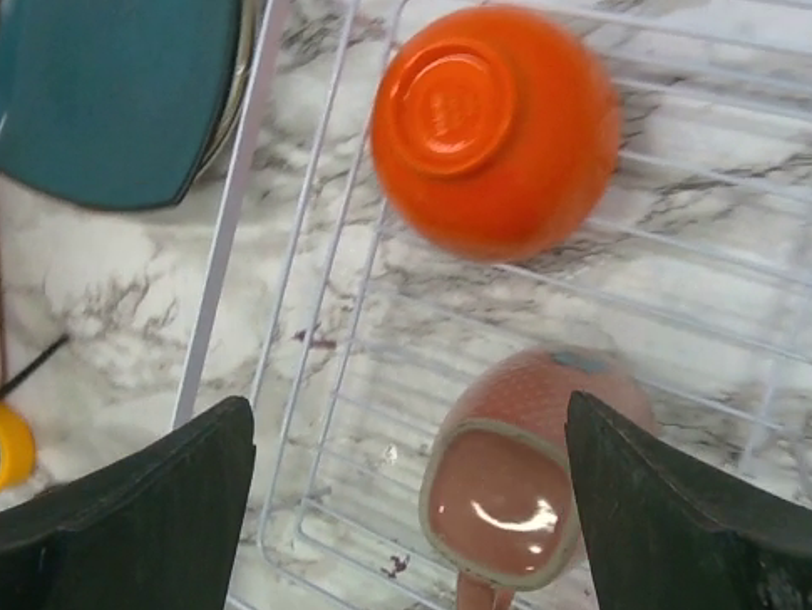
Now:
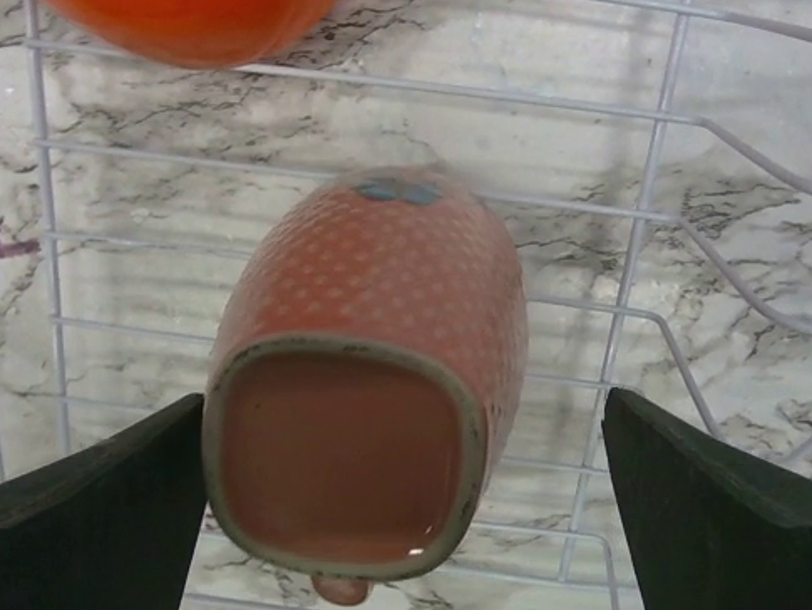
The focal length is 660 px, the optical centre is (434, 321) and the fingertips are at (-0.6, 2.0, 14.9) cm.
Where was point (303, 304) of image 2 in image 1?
[501, 408]
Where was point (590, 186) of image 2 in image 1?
[727, 392]
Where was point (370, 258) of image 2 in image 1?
[545, 394]
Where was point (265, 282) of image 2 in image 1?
[481, 394]
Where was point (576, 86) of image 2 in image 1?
[728, 318]
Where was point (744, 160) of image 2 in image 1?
out of view
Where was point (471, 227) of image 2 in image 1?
[620, 396]
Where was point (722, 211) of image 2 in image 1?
out of view
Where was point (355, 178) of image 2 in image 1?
[551, 348]
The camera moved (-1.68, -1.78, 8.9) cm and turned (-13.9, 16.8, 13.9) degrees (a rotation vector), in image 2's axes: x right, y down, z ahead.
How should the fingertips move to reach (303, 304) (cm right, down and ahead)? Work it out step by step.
Same point in image 1: (501, 408)
Lens distortion: small
With the camera's turn undone = (501, 408) rotated by (13.9, -16.8, -13.9) degrees = (306, 253)
Parallax in y = 253 - 304 = -51 px
Pixels from centre = 253 - 321 = -68 px
Depth = (focal length * move down - pixels from centre * move ahead) / parallax = (660 * (-1.78) - (-68) * 8.9) / (-51) = (-1174.8 - (-605.2)) / (-51) = -569.6 / (-51) = 11.2 cm
Right of the camera = (x - centre x) * depth / focal length = (303 - 434) * 11.2 / 660 = -2.2 cm
Down from the camera = (y - centre y) * depth / focal length = (304 - 321) * 11.2 / 660 = -0.3 cm
From the fingertips = (right, down, depth) - fingertips = (-2.2, -0.3, 11.2) - (-0.6, 2.0, 14.9) = (-1.6, -2.3, -3.7) cm
Between the fingers? no
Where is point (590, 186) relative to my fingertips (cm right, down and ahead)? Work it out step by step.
Same point in image 1: (727, 392)
Lens distortion: small
With the camera's turn undone = (727, 392) rotated by (13.9, -16.8, -13.9) degrees = (509, 187)
Parallax in x = 509 - 590 = -81 px
Pixels from centre = 509 - 434 = 75 px
Depth = (focal length * move right - pixels from centre * move ahead) / parallax = (660 * (-1.68) - 75 * 8.9) / (-81) = (-1108.8 - 667.5) / (-81) = -1776.3 / (-81) = 21.9 cm
Right of the camera = (x - centre x) * depth / focal length = (590 - 434) * 21.9 / 660 = 5.2 cm
Down from the camera = (y - centre y) * depth / focal length = (186 - 321) * 21.9 / 660 = -4.5 cm
From the fingertips = (right, down, depth) - fingertips = (5.2, -4.5, 21.9) - (-0.6, 2.0, 14.9) = (5.8, -6.5, 7.0) cm
Between the fingers? no
